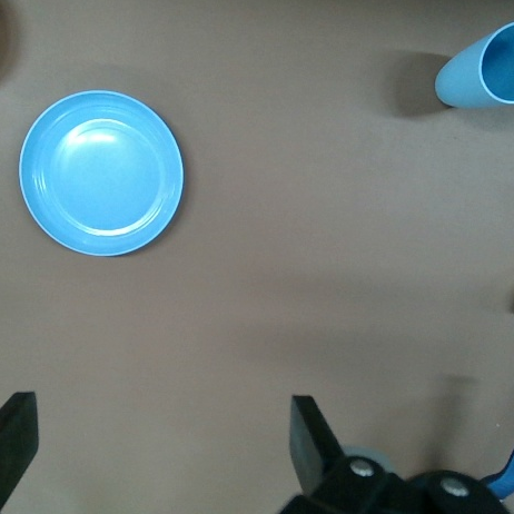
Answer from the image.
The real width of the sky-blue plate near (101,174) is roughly 201 millimeters.
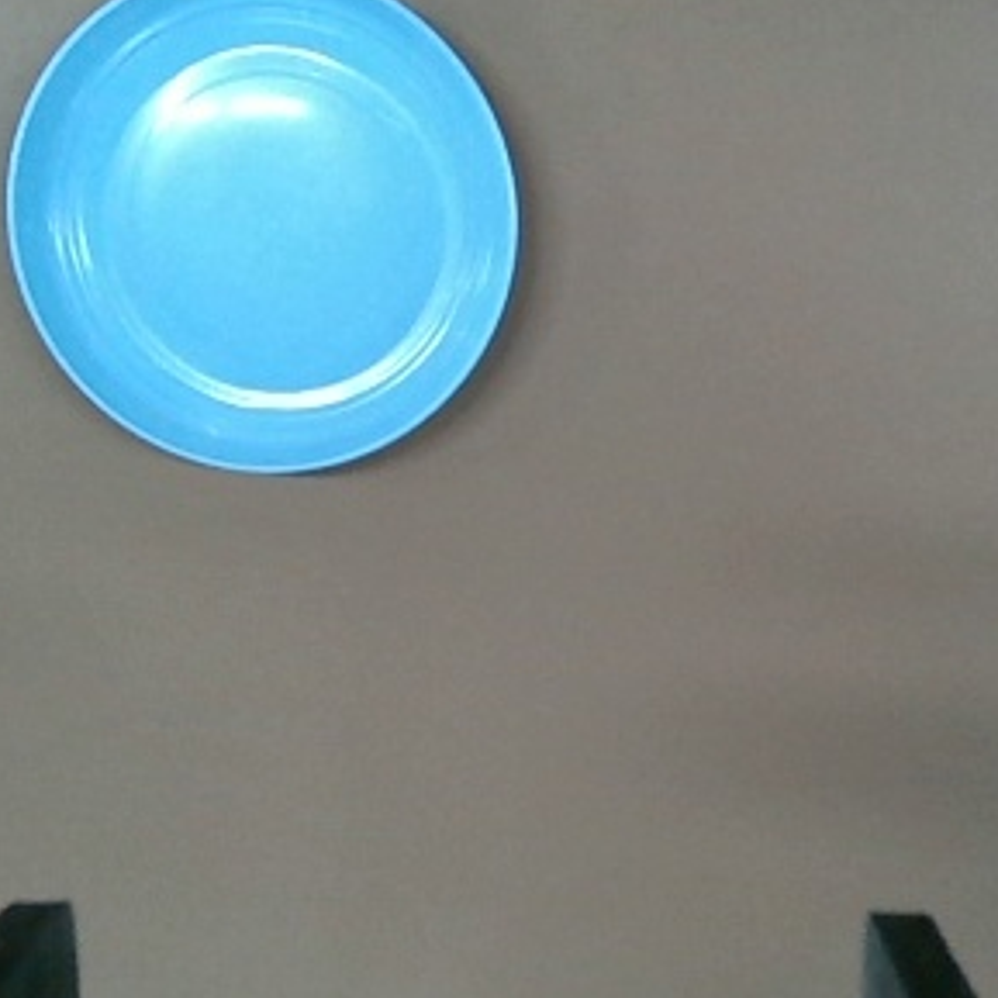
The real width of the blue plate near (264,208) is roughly 201 millimeters.
